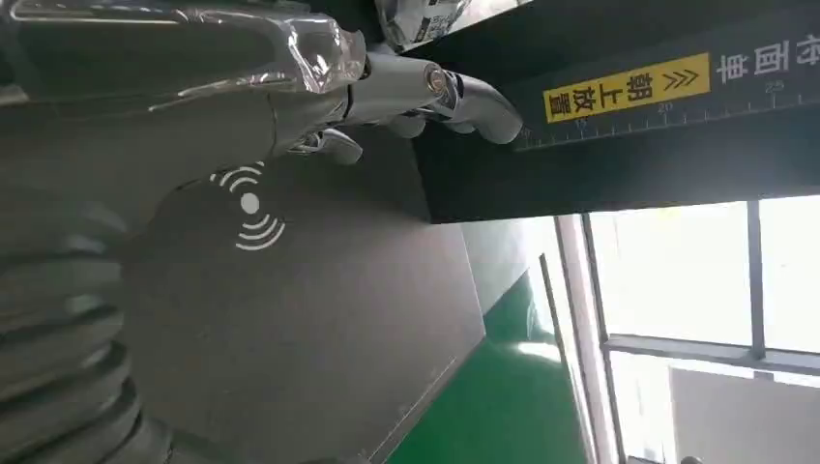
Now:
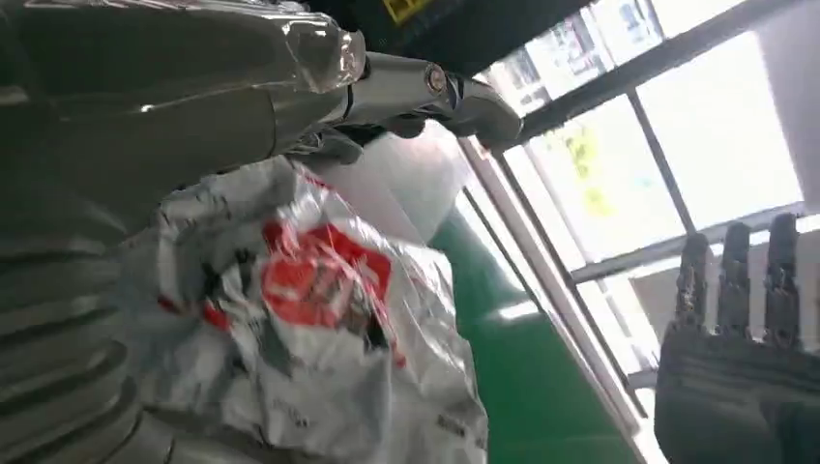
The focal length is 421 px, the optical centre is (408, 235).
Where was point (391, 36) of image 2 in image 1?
[540, 130]
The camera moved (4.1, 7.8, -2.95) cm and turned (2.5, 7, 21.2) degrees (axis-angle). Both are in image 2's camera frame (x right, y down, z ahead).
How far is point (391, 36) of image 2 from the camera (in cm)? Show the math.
In image 1: (540, 130)
Lens distortion: small
Without the rotation = (540, 130) rotated by (-2.5, -7, -21.2) degrees = (444, 121)
Shift in y = 121 - 36 = 85 px
Pixels from centre = 121 - 235 = -114 px
Depth = (focal length * move down - pixels from centre * move ahead) / shift = (421 * 7.8 - (-114) * (-2.95)) / 85 = (3283.8 - 336.3) / 85 = 2947.5 / 85 = 34.7 cm
